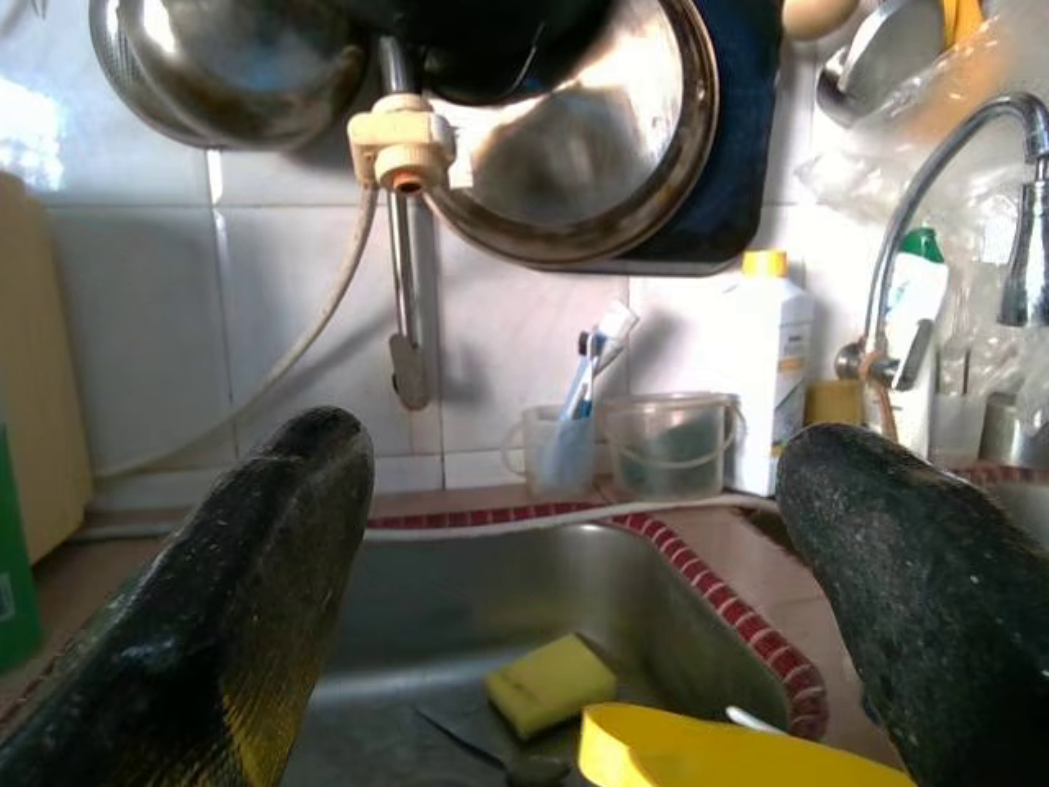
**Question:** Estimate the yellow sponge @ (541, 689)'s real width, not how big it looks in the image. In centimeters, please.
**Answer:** Around 6 cm, I'd say.

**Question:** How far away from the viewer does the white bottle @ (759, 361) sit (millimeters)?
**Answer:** 590 mm or so.

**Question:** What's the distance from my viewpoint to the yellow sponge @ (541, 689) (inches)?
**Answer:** It's about 21 in away.

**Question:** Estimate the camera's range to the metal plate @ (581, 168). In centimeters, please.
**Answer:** 54 cm.

